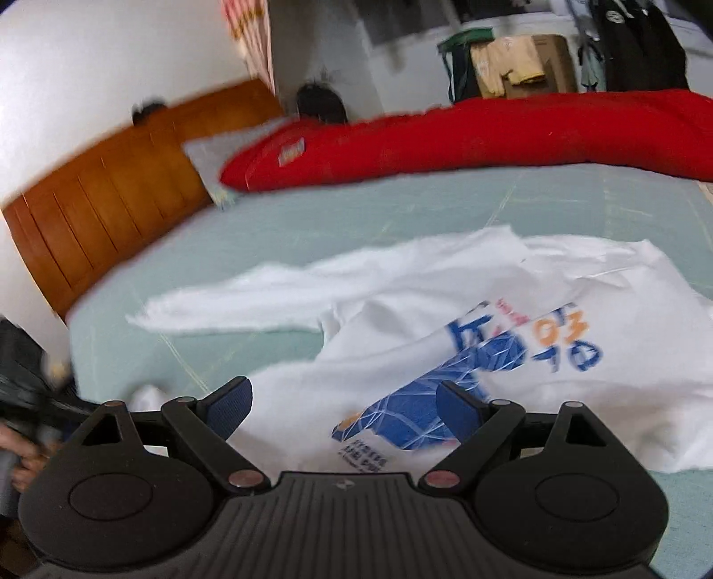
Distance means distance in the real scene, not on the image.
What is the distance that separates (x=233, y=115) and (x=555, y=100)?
139.2 centimetres

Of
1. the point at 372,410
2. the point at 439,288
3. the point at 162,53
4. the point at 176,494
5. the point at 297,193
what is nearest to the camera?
the point at 176,494

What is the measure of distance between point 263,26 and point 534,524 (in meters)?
1.972

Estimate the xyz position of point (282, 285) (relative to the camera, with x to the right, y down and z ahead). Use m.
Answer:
(-0.078, -0.025, 0.396)

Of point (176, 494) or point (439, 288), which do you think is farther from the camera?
point (439, 288)

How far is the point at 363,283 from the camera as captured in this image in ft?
1.117

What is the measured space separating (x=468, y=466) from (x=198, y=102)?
169.5 cm

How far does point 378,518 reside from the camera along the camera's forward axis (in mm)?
45

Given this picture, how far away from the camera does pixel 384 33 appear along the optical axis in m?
1.844

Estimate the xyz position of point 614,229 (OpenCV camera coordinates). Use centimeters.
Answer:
(30.7, -8.8, 28.2)

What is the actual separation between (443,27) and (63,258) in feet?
8.242

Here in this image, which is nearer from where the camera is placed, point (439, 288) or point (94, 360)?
point (439, 288)

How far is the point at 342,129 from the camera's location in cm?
97.8

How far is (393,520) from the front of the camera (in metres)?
0.044

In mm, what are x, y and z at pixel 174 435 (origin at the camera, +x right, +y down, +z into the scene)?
(-45, 34, 74)

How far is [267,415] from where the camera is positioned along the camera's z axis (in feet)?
0.795

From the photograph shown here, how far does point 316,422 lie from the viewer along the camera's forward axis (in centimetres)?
22.0

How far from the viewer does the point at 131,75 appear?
3.274ft

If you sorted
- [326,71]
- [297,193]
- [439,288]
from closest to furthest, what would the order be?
[439,288] < [297,193] < [326,71]

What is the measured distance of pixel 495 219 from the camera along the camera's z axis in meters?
0.387

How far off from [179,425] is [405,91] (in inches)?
103.25

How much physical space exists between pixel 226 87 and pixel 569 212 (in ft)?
5.361

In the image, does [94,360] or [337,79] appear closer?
[94,360]
